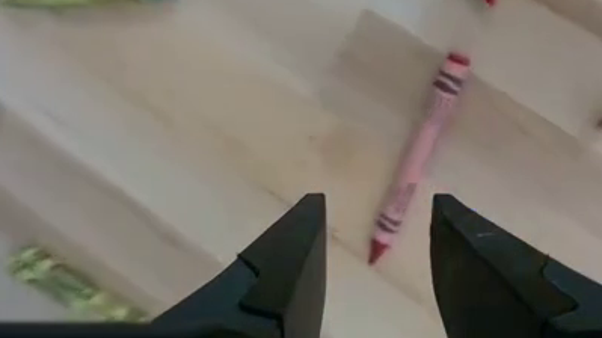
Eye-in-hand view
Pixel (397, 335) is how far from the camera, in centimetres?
21.5 centimetres
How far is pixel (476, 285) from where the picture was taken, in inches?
3.1 inches
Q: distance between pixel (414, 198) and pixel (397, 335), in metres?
0.064 metres
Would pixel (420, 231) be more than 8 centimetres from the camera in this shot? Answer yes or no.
Yes
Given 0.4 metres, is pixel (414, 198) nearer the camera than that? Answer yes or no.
Yes
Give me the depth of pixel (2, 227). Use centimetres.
28.1 centimetres
